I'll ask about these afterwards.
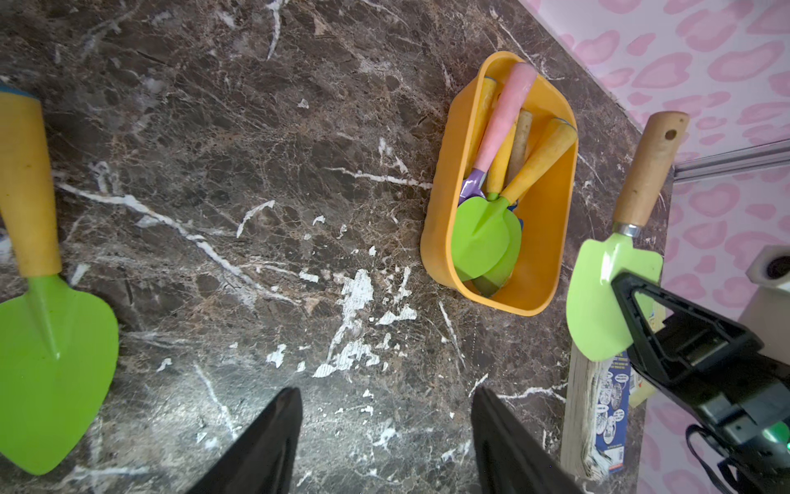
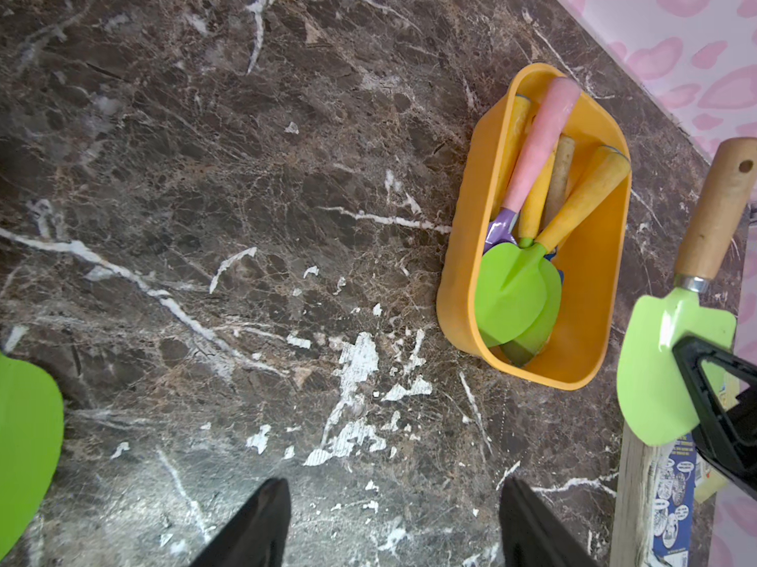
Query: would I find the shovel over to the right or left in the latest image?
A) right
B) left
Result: A
